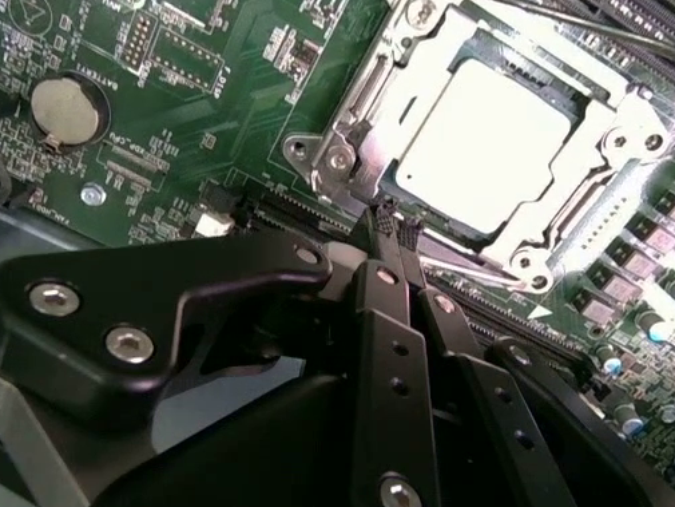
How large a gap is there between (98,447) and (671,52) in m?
0.169

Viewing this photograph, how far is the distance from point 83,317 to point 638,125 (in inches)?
6.19

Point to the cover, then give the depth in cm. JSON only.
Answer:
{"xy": [623, 113], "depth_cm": 15.5}

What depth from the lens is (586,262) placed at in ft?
0.588

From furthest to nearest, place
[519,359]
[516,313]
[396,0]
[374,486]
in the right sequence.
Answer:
[516,313] > [396,0] > [519,359] > [374,486]

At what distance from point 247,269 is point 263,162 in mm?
75

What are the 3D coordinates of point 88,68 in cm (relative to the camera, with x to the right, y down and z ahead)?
(-7.4, -5.5, 15.8)

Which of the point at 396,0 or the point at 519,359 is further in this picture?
the point at 396,0

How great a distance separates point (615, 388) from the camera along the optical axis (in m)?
0.200

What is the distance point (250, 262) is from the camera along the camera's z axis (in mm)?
103

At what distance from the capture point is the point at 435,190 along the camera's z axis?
162mm

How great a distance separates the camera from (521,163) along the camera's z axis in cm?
15.8

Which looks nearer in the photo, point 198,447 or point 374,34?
point 198,447

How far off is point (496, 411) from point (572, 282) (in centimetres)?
11.0

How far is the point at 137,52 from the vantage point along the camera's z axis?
0.156m

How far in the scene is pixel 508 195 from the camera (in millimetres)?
163

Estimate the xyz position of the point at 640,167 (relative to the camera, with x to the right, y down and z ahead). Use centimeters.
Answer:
(9.5, -2.7, 16.5)

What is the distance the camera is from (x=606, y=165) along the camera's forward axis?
161mm
